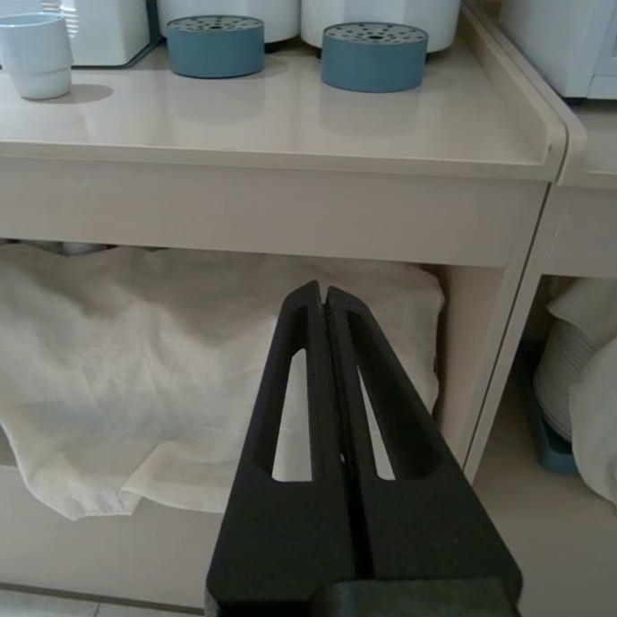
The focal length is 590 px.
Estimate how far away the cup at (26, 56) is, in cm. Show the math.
Real span ~ 7.2 cm
Edge pixels: (2, 62), (70, 48)
Apparent span = sqrt((70 - 2)**2 + (62 - 48)**2) = 69 px
Depth = focal length * real span / apparent span = 590 * 7.2 / 69 = 61.6 cm
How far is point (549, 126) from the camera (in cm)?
47.8
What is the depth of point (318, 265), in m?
0.875
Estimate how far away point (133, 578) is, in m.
1.024
